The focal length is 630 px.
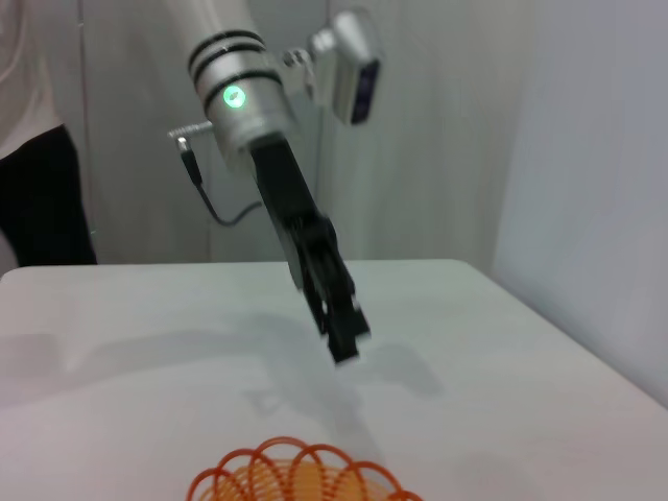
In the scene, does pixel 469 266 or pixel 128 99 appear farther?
pixel 128 99

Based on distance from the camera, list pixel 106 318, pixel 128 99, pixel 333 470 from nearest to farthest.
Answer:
pixel 333 470, pixel 106 318, pixel 128 99

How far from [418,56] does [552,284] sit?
560 mm

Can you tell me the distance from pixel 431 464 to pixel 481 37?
2.265 feet

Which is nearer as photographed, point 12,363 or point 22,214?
point 12,363

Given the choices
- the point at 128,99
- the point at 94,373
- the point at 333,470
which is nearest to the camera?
the point at 333,470

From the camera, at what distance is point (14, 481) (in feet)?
1.373

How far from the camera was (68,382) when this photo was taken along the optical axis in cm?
53.6

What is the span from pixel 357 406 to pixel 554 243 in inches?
14.86

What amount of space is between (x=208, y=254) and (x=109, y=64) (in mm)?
582

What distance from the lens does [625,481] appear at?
490 mm

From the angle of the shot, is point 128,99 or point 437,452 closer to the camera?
point 437,452

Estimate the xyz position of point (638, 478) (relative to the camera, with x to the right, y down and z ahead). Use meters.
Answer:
(0.230, 0.176, 0.495)

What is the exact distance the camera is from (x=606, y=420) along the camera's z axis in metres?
0.572

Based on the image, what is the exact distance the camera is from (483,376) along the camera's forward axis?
2.046 ft

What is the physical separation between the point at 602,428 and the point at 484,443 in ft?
0.394

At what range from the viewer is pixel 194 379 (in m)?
0.560

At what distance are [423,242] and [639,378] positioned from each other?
54.4 centimetres

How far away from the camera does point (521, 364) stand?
25.75 inches

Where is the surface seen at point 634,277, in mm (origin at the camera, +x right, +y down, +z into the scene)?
(305, 26, 665)

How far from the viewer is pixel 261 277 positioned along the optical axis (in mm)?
806

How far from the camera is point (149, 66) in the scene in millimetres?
1646

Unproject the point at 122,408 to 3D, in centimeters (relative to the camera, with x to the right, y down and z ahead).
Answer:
(-17.5, 12.5, 51.0)
